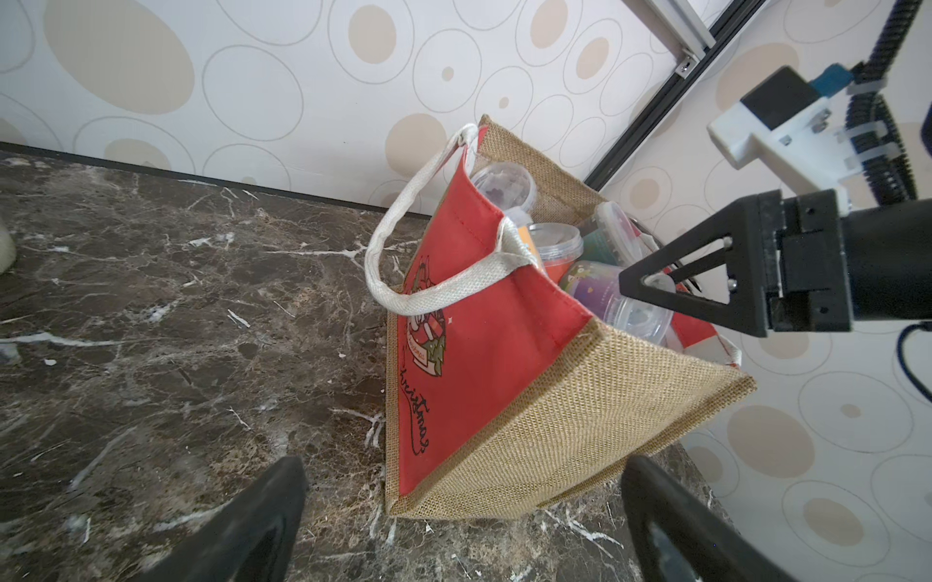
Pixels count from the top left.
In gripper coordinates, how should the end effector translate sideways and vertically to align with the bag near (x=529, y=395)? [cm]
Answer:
Move 3.8 cm right and 4.5 cm down.
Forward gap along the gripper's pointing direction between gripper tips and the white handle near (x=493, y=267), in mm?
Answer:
About 113 mm along the axis.
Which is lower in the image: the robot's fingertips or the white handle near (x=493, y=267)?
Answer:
The robot's fingertips are lower in the image.
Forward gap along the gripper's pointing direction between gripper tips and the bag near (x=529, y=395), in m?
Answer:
About 0.078 m along the axis.
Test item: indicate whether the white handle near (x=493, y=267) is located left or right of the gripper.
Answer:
Right, that's it.
